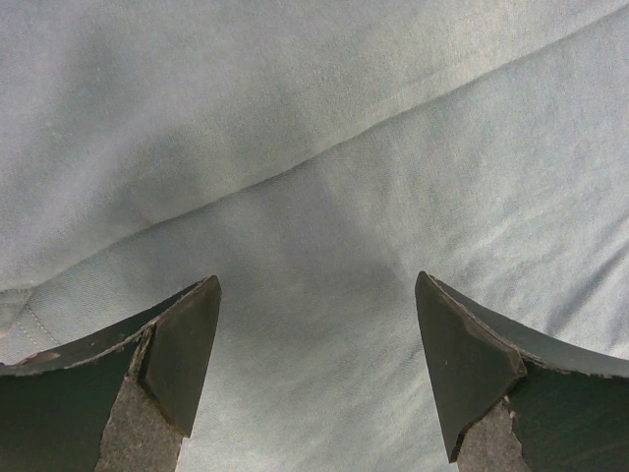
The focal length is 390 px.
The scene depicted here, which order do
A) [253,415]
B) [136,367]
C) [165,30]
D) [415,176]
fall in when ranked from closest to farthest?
[136,367] < [165,30] < [415,176] < [253,415]

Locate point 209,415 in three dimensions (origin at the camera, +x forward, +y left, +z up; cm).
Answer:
(17.4, 5.0, -8.1)

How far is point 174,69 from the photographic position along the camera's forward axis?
0.137 m

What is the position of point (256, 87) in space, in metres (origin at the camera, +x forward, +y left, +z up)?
(0.141, 0.024, 0.055)

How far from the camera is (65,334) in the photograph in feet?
0.519

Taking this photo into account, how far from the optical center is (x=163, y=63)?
13.7 centimetres

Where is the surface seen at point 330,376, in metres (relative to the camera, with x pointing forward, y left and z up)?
(0.175, -0.005, -0.063)

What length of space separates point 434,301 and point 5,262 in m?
0.162

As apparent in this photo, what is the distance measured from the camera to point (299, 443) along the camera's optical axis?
0.183 m

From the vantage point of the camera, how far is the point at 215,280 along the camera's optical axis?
14.5 cm

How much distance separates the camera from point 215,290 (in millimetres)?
144

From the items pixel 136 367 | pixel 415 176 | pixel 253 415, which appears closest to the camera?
pixel 136 367

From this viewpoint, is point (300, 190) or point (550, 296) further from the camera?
point (550, 296)

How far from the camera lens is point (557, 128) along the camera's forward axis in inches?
6.14

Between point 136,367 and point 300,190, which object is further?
point 300,190

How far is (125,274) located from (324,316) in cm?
8.4

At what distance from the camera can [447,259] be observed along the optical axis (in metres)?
0.166

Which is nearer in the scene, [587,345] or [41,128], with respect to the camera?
[41,128]

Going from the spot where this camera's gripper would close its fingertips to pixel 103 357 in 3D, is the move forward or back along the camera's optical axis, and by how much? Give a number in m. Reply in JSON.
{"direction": "back", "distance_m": 0.075}

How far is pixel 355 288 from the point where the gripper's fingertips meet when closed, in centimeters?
2.4

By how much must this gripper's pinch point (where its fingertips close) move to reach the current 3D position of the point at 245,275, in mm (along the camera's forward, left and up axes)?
(10, 29, 3)

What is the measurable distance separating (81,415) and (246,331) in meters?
0.102

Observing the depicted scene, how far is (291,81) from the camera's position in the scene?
14.2 cm

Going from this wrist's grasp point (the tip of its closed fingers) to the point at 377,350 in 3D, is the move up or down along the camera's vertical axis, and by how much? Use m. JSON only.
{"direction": "down", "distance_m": 0.033}

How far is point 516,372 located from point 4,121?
0.579 ft

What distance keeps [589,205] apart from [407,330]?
96 millimetres

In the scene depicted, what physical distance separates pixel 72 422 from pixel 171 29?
0.127m
